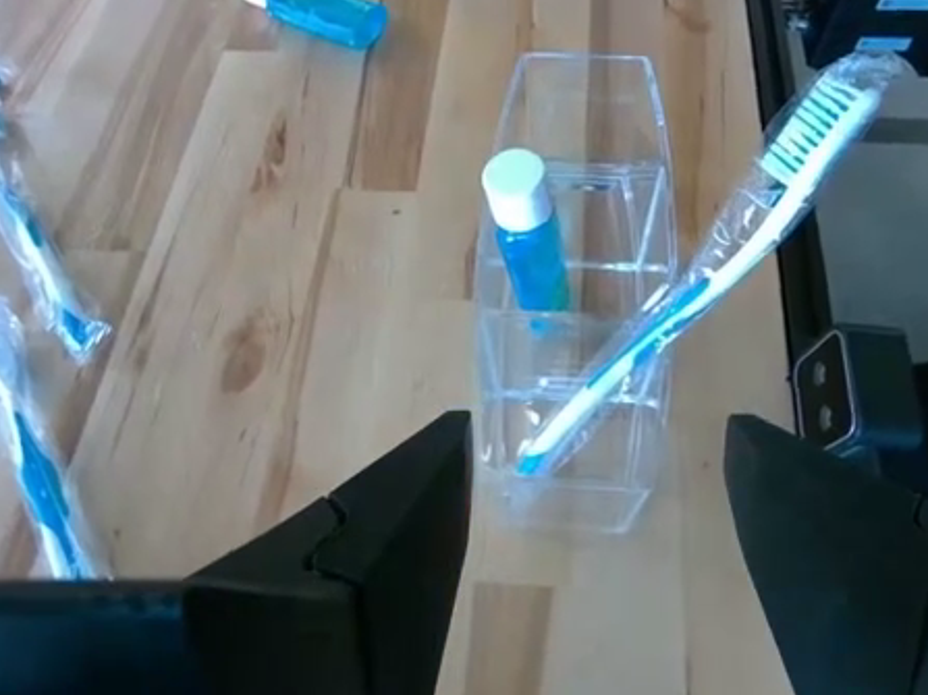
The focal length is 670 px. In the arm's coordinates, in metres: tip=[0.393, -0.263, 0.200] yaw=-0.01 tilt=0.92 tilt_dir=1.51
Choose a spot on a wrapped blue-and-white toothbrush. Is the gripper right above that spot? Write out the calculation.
Wrapped blue-and-white toothbrush: pixel (700, 297)
Where the gripper would land: (533, 632)
Error right in the picture ≈ 0.045 m
Error up in the picture ≈ 0.078 m
Picture right, in the arm's axes = (cos(yaw), sin(yaw)) = (cos(-0.01), sin(-0.01)) = (1.000, -0.010)
Picture up, in the arm's axes = (-sin(yaw), cos(yaw)) = (0.010, 1.000)
Move = error right × picture right + error up × picture up = 0.045 × (1.000, -0.010) + 0.078 × (0.010, 1.000) = (0.046, 0.078) m
Goal = tip + move = (0.393, -0.263) + (0.046, 0.078) = (0.439, -0.185) m
Length of the move = √(0.046² + 0.078²) = 0.091 m
Lined up (within 0.02 m)? 0.091 ≥ 0.02, so no
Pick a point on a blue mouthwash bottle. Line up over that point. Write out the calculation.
Blue mouthwash bottle: pixel (530, 237)
Where the gripper would land: (533, 632)
Error right in the picture ≈ -0.007 m
Error up in the picture ≈ 0.120 m
Picture right, in the arm's axes = (cos(yaw), sin(yaw)) = (cos(-0.01), sin(-0.01)) = (1.000, -0.010)
Picture up, in the arm's axes = (-sin(yaw), cos(yaw)) = (0.010, 1.000)
Move = error right × picture right + error up × picture up = -0.007 × (1.000, -0.010) + 0.120 × (0.010, 1.000) = (-0.006, 0.120) m
Goal = tip + move = (0.393, -0.263) + (-0.006, 0.120) = (0.387, -0.143) m
Length of the move = √((-0.006)² + 0.120²) = 0.120 m
Lined up already (within 0.02 m)? 0.120 ≥ 0.02, so no
